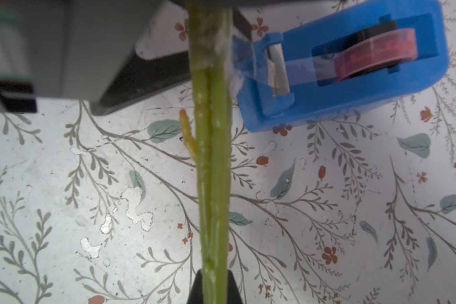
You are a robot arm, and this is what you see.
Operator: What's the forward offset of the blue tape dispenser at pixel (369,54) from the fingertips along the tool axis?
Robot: 63 millimetres.
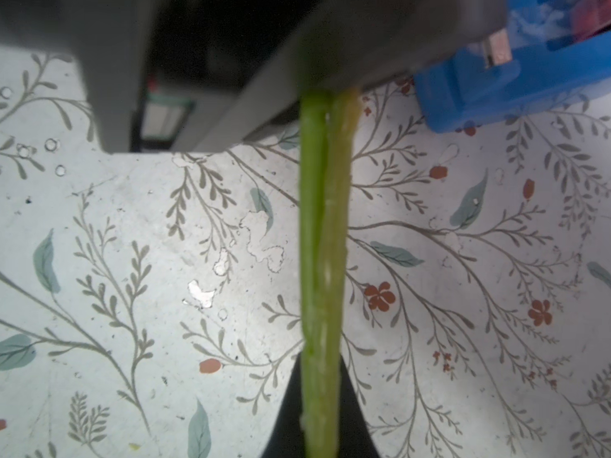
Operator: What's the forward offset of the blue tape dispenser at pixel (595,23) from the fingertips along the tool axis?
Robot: 60 millimetres.
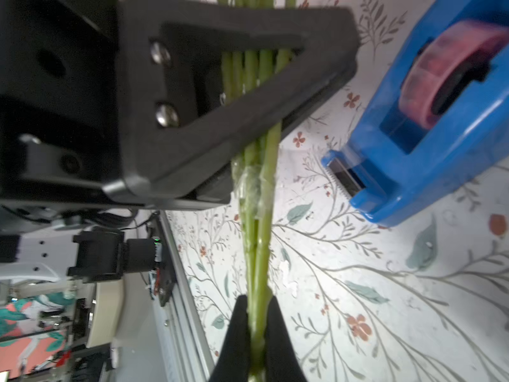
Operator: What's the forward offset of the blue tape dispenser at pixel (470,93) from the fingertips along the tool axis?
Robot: 26 millimetres.
